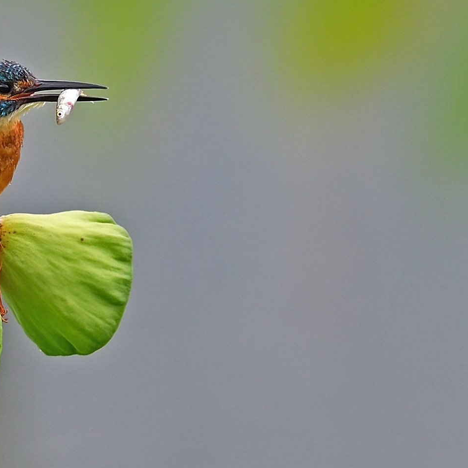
Q1. From the viewpoint of this shot, is the green lotus seed pod at x=66, y=278 under 91 cm away? Write 1 for yes and 0 for no.
A1. 1

Q2. how far away is point x=29, y=239 from the camera in this shot
A rough figure will do.
A2. approximately 52 cm

Q3. What's the range from the camera to point x=36, y=234? A rough figure will do.
A3. approximately 53 cm

